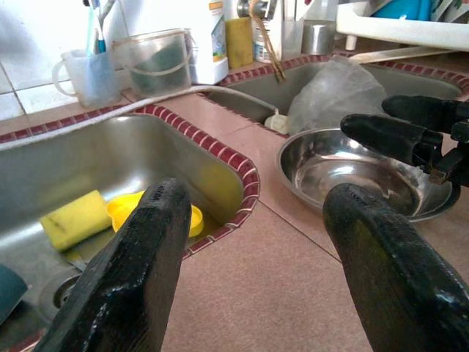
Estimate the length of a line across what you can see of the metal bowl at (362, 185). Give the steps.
Physical span ~ 13.3 cm
Endpoints: (282, 147), (430, 218)
Span in the image = sqrt((430 - 282)**2 + (218 - 147)**2) = 164 px
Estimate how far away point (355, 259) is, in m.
0.08
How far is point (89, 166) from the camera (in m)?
0.46
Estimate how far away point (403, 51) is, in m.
0.62
